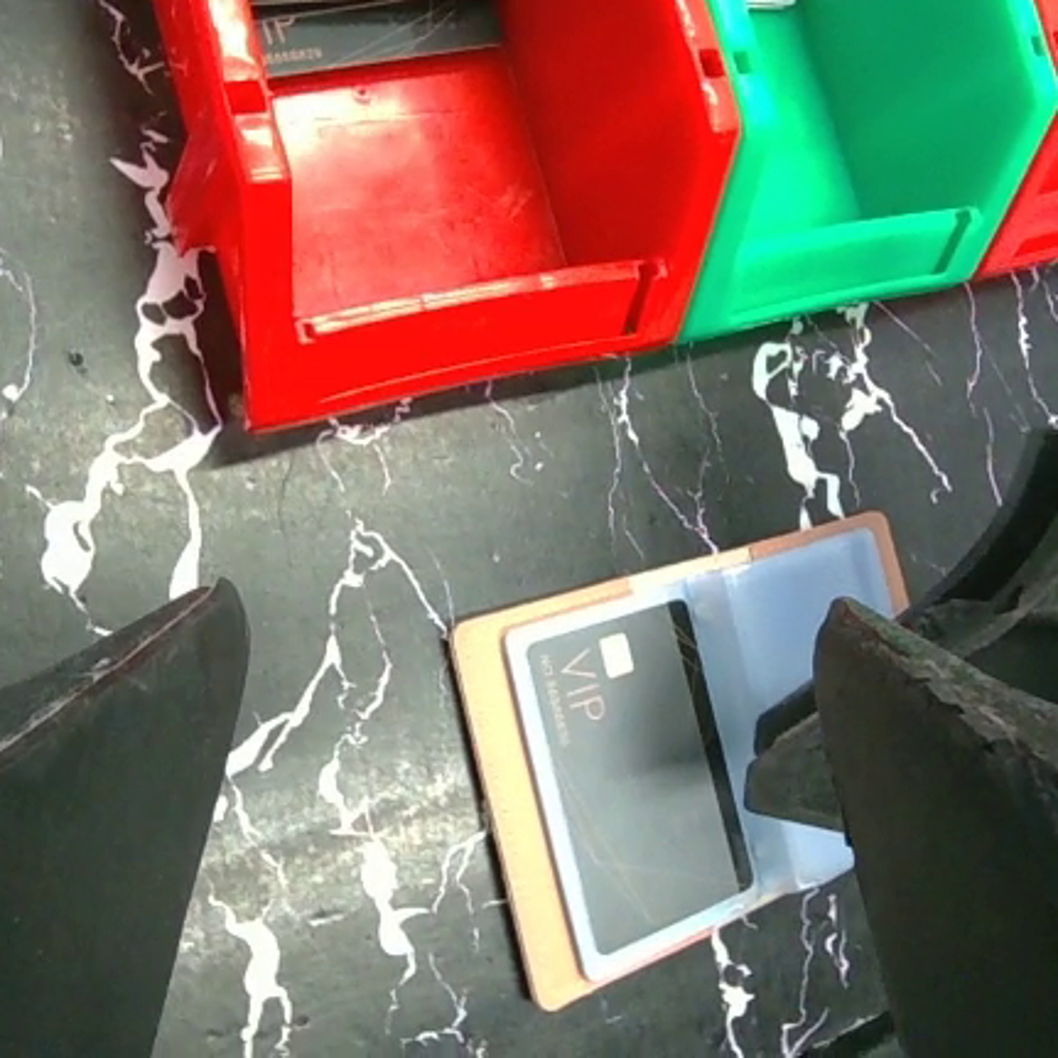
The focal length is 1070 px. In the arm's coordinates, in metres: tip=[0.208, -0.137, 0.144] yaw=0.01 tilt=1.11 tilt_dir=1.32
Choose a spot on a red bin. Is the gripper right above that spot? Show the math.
Red bin: at (452, 204)
Going straight down, the gripper lands at: (285, 627)
Error right in the picture ~ 0.041 m
Error up in the picture ~ 0.119 m
Picture right, in the arm's axes = (cos(yaw), sin(yaw)) = (cos(0.01), sin(0.01)) = (1.000, 0.010)
Picture up, in the arm's axes = (-sin(yaw), cos(yaw)) = (-0.010, 1.000)
Move = error right * picture right + error up * picture up = 0.041 * (1.000, 0.010) + 0.119 * (-0.010, 1.000) = (0.040, 0.119) m
New position = tip + move = (0.208, -0.137) + (0.040, 0.119) = (0.248, -0.018) m
Length of the move = sqrt(0.040**2 + 0.119**2) = 0.126 m
Lined up (within 0.02 m)? 0.126 >= 0.02, so no
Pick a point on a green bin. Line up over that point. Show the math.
Green bin: at (892, 77)
Going straight down, the gripper lands at: (285, 627)
Error right in the picture ~ 0.181 m
Error up in the picture ~ 0.180 m
Picture right, in the arm's axes = (cos(yaw), sin(yaw)) = (cos(0.01), sin(0.01)) = (1.000, 0.010)
Picture up, in the arm's axes = (-sin(yaw), cos(yaw)) = (-0.010, 1.000)
Move = error right * picture right + error up * picture up = 0.181 * (1.000, 0.010) + 0.180 * (-0.010, 1.000) = (0.179, 0.182) m
New position = tip + move = (0.208, -0.137) + (0.179, 0.182) = (0.387, 0.045) m
Length of the move = sqrt(0.179**2 + 0.182**2) = 0.255 m
Lined up before moving (within 0.02 m)? 0.255 >= 0.02, so no
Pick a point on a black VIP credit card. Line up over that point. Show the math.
Black VIP credit card: at (646, 799)
Going straight down, the gripper lands at: (285, 627)
Error right in the picture ~ 0.100 m
Error up in the picture ~ -0.046 m
Picture right, in the arm's axes = (cos(yaw), sin(yaw)) = (cos(0.01), sin(0.01)) = (1.000, 0.010)
Picture up, in the arm's axes = (-sin(yaw), cos(yaw)) = (-0.010, 1.000)
Move = error right * picture right + error up * picture up = 0.100 * (1.000, 0.010) + (-0.046) * (-0.010, 1.000) = (0.100, -0.045) m
New position = tip + move = (0.208, -0.137) + (0.100, -0.045) = (0.308, -0.182) m
Length of the move = sqrt(0.100**2 + (-0.045)**2) = 0.110 m
Lined up before moving (within 0.02 m)? 0.110 >= 0.02, so no
